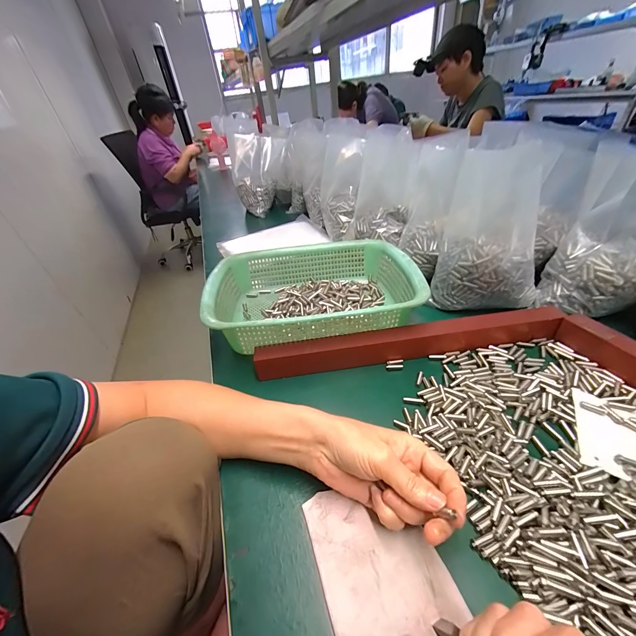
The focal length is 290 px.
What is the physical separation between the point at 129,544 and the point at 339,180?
27.77 inches

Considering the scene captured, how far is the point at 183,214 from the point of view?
2.089 metres

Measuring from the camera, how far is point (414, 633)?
185mm

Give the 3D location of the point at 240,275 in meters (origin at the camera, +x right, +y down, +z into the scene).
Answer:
(-0.133, -0.072, 0.494)

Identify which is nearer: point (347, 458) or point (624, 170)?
point (347, 458)

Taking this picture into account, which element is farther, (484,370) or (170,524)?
(484,370)

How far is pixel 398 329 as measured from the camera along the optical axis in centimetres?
37.2

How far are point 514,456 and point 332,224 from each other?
1.861ft

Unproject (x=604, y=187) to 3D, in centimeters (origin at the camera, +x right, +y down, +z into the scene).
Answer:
(35.7, -16.3, 35.9)

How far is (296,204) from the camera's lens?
2.888 feet

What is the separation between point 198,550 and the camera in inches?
8.45

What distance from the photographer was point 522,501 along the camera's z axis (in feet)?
0.761

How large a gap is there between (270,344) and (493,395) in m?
0.266

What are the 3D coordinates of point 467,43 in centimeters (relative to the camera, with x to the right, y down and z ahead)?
(57.9, -106.5, 111.7)

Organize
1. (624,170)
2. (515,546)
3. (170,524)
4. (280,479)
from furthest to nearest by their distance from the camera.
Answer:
(624,170), (280,479), (515,546), (170,524)

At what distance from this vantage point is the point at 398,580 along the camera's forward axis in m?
0.206

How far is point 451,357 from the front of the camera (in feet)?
1.217

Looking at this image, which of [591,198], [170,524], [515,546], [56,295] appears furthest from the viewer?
[56,295]

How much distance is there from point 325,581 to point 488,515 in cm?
13.7

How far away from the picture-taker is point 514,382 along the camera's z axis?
327 millimetres

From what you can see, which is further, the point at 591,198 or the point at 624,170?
the point at 591,198

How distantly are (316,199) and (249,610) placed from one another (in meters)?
0.765

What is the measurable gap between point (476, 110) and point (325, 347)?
135.5 centimetres
